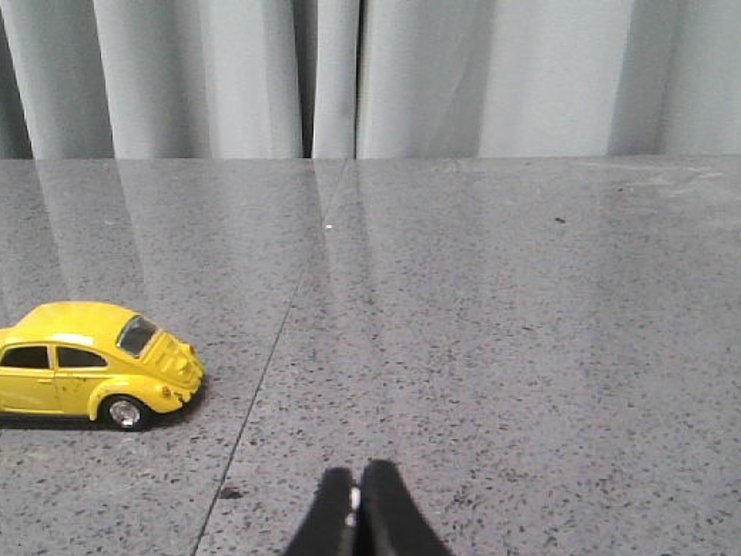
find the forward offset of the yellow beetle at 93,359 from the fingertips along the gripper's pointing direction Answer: Looks like 5.9 inches.
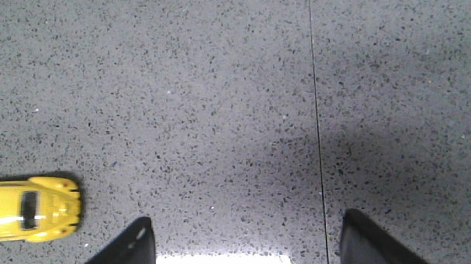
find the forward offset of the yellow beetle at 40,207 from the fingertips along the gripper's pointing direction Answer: Looks like 5.5 inches.
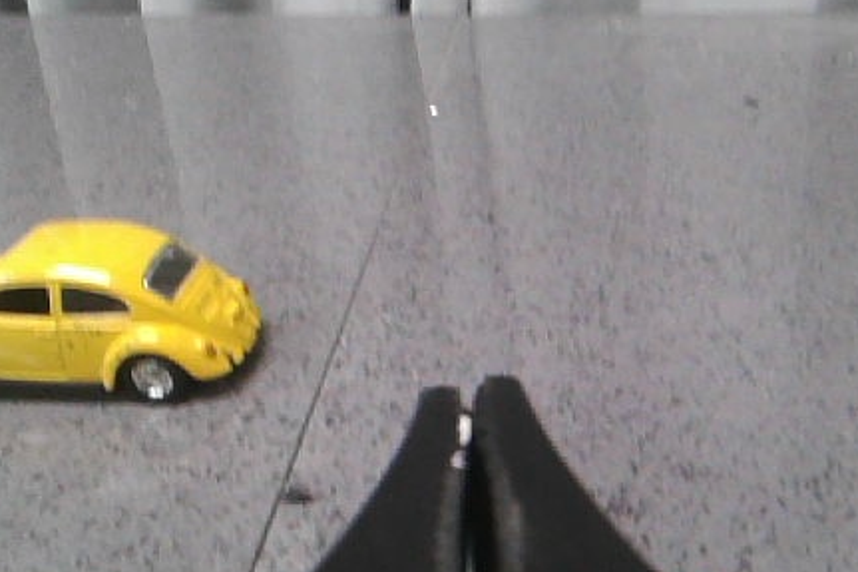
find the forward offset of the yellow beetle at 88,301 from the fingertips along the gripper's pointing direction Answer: Looks like 5.8 inches.
